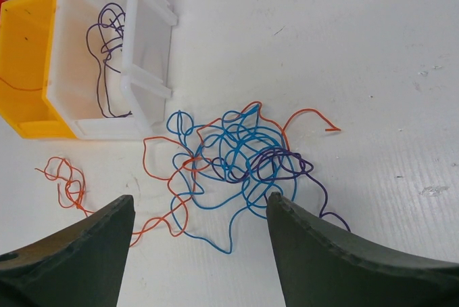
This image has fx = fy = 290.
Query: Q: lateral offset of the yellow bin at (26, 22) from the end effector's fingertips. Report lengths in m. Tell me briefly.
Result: 0.243m left.
